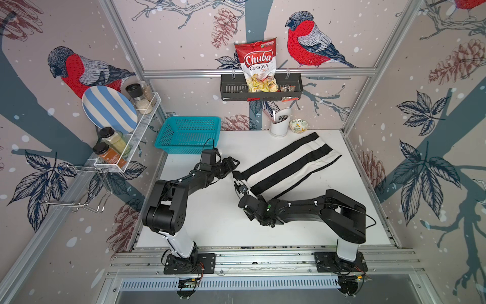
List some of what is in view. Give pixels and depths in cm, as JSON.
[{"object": "black white striped pillowcase", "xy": [268, 177], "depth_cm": 100.2}, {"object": "red Chuba cassava chips bag", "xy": [258, 58], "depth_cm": 80.7}, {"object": "blue white striped plate", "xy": [107, 107], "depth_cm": 72.8}, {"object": "clear glass spice shaker", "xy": [147, 91], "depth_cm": 86.5}, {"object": "white utensil holder cup", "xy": [279, 128], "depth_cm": 115.9}, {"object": "black lid salt shaker", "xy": [135, 90], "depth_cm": 79.4}]
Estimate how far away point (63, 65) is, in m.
0.587
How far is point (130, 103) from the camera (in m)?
0.815
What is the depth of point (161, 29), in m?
0.810
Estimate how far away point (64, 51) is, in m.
0.586
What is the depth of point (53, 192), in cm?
55.0
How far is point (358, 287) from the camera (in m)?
0.697
